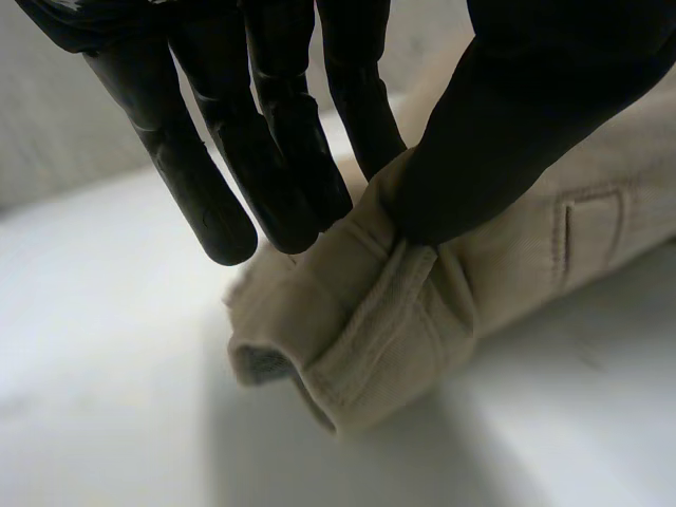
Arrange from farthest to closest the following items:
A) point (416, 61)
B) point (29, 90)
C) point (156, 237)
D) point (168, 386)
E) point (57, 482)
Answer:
point (416, 61) → point (29, 90) → point (156, 237) → point (168, 386) → point (57, 482)

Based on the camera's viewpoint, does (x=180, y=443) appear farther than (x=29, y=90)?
No

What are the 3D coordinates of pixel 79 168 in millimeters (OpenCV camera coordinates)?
(-435, -149, 689)

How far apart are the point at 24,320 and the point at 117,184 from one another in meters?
0.408

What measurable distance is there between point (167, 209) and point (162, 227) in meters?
0.055

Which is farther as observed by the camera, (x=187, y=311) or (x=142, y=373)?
(x=187, y=311)

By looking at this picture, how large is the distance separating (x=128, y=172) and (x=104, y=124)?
3.30 inches

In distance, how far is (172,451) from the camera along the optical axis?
0.171m

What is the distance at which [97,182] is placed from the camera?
0.701m

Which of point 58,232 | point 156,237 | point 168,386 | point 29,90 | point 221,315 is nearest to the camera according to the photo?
point 168,386

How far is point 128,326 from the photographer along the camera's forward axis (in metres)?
0.259

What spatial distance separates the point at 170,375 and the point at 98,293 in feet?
0.479

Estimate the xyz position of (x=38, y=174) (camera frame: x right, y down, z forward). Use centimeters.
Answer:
(-49.6, -13.6, 67.8)

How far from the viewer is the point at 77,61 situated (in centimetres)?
62.8

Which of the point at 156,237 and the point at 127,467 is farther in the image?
the point at 156,237

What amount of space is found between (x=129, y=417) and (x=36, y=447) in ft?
0.140

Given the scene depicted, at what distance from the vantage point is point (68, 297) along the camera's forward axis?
1.046ft

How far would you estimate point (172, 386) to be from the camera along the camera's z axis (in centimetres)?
20.1

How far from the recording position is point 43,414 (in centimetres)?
20.4

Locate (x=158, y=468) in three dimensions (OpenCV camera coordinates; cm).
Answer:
(-7.2, 8.5, 16.5)

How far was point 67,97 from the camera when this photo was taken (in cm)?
64.4

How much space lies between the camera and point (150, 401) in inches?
7.71

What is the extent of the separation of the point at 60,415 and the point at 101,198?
47.0 cm
